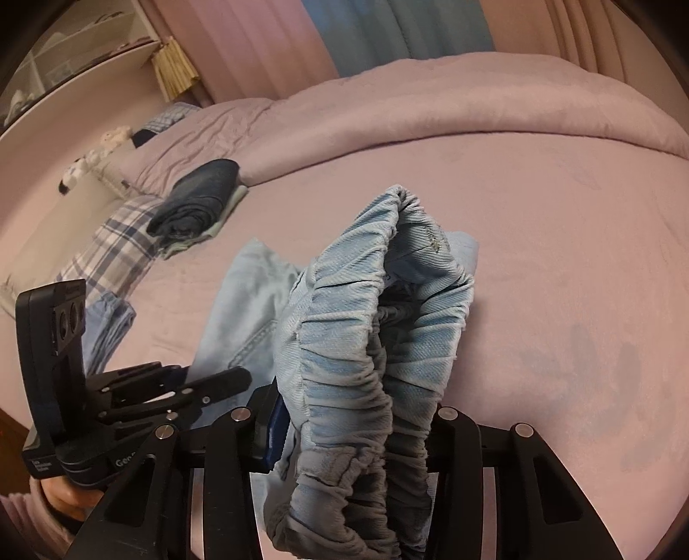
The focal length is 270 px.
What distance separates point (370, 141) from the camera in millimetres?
470

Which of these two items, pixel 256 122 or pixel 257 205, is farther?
pixel 256 122

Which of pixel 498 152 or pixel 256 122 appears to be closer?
pixel 498 152

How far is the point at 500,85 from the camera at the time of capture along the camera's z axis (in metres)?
0.332

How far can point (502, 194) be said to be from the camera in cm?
26.9

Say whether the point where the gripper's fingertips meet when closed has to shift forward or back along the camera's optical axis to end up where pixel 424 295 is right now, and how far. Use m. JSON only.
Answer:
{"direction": "back", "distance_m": 0.041}

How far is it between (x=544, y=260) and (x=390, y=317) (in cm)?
19.4

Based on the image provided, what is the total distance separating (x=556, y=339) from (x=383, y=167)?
0.375 meters

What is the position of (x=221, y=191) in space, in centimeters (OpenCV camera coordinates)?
(-27.8, -23.1, 53.8)

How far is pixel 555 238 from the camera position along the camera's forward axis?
201mm

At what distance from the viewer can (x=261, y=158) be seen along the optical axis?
0.574 metres

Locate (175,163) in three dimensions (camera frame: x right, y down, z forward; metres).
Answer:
(-0.597, -0.460, 0.739)

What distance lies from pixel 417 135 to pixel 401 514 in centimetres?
53.1

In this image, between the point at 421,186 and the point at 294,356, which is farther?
the point at 421,186

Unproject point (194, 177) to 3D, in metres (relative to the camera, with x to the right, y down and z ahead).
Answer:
(-0.372, -0.287, 0.553)

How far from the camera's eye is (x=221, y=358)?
0.184 meters

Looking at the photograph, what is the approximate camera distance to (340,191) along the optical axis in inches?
16.45

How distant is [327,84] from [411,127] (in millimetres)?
756

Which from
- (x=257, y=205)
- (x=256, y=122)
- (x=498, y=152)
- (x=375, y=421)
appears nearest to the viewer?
(x=375, y=421)

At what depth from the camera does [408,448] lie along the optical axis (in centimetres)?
7.3

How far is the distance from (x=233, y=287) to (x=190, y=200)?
0.409 metres

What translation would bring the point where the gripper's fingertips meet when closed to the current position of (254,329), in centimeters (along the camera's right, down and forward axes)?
(-7.3, -0.8, 7.8)

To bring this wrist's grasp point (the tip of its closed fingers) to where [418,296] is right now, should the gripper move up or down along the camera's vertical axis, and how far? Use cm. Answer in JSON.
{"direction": "up", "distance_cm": 3.5}

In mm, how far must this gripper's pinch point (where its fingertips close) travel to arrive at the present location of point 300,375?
59

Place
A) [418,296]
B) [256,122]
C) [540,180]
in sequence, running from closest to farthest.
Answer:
[418,296] → [540,180] → [256,122]

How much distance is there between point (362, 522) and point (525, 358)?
0.150 meters

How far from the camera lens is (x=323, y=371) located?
6.8cm
